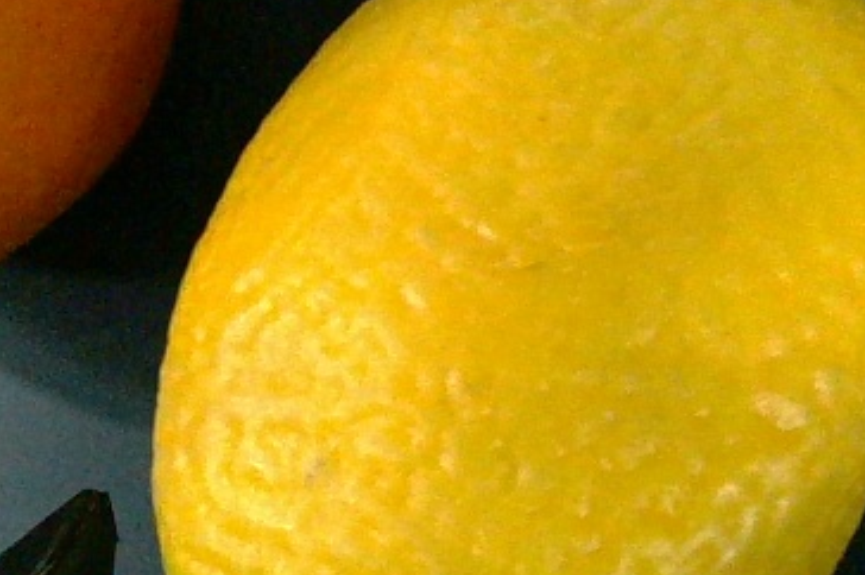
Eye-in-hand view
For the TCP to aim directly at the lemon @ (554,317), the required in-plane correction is 0.2 centimetres right and 3.7 centimetres up.
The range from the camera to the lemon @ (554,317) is 6.5 centimetres.
